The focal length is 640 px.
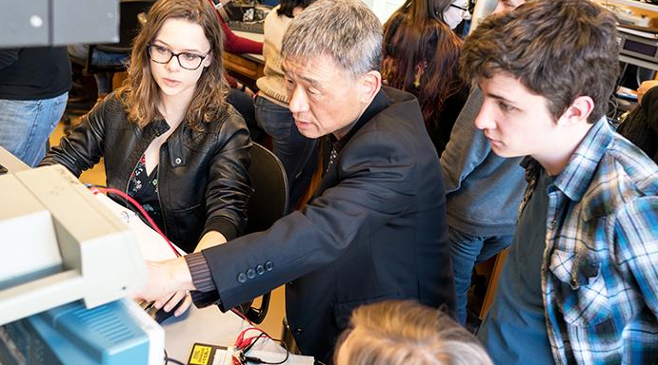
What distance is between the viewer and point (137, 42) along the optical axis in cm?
187

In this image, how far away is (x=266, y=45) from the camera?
10.3 ft

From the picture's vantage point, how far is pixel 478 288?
285 cm

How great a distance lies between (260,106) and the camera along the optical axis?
2962mm

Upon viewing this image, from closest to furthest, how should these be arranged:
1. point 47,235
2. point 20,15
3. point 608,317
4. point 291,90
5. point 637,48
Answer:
point 20,15
point 47,235
point 608,317
point 291,90
point 637,48

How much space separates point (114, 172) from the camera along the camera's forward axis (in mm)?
1901

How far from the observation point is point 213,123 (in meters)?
1.84

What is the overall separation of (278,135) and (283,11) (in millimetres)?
617

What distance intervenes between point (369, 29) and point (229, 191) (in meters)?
0.69

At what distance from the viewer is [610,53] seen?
1.10 m

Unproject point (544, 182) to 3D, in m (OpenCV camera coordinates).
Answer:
(0.43, 0.00, 1.29)

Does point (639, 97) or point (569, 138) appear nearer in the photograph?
point (569, 138)

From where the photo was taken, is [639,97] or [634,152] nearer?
[634,152]

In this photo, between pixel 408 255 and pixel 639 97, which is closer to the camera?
pixel 408 255

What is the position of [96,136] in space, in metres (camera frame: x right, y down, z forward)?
(-0.72, -0.14, 1.95)

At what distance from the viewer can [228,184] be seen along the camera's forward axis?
5.85 feet

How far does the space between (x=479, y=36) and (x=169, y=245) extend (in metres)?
0.85

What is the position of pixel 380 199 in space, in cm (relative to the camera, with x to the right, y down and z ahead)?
(10, 3, 125)

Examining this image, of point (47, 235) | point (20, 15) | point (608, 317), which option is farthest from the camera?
point (608, 317)

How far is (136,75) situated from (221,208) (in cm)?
49

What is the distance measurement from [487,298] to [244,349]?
169 centimetres

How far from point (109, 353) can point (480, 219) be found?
1.59m

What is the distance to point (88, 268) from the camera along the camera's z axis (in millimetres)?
737
